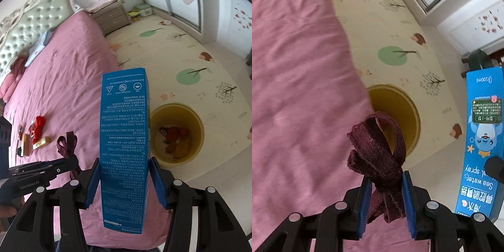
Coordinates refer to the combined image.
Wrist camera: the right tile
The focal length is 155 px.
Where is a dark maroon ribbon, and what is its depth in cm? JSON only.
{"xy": [378, 151], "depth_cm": 10.0}
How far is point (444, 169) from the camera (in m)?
1.01
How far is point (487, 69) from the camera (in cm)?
12.2
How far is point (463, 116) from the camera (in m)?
1.14
